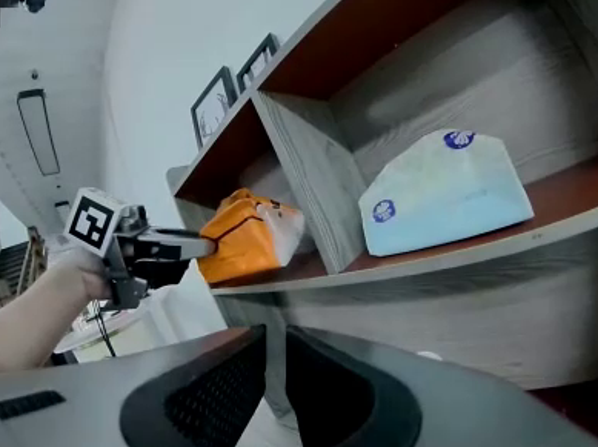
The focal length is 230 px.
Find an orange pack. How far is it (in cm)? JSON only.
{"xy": [239, 228], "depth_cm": 31.3}
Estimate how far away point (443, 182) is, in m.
0.153
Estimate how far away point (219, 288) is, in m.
0.427
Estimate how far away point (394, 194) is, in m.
0.189
